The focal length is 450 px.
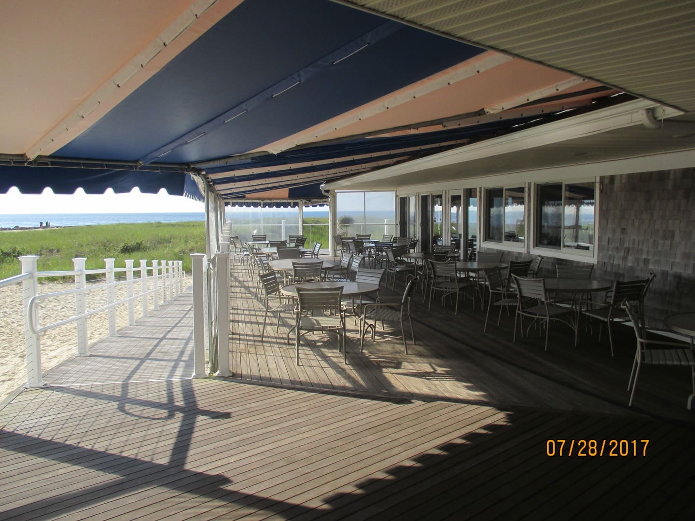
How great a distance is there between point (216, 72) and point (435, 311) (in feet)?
17.7

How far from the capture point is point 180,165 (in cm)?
638

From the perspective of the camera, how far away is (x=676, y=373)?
423cm

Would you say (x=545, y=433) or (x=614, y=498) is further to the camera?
(x=545, y=433)

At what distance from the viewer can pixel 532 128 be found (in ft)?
17.2

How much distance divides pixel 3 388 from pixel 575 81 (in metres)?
8.77

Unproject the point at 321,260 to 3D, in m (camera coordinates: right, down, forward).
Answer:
(-0.44, 0.00, 7.55)

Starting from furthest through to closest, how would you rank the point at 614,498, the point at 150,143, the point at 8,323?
1. the point at 8,323
2. the point at 150,143
3. the point at 614,498

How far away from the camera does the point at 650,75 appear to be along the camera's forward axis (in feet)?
8.03

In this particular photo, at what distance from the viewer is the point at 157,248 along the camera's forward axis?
1612 inches

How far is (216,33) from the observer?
80.9 inches

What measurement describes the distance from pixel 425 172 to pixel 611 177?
12.0ft

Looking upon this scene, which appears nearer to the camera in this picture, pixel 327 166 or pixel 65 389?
pixel 65 389

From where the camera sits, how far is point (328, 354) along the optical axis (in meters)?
4.99

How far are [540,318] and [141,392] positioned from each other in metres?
4.31

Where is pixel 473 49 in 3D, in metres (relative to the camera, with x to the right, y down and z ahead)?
(0.78, -1.31, 2.78)

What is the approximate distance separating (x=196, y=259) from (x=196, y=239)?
4154cm

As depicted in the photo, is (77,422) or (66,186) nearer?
(77,422)

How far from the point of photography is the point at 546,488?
2465 millimetres

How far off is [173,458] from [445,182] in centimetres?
1073

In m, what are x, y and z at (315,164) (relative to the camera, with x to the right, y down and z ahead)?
(-0.62, -1.88, 8.77)

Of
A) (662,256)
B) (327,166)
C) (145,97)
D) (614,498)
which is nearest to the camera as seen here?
(614,498)

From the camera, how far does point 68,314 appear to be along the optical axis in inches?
586
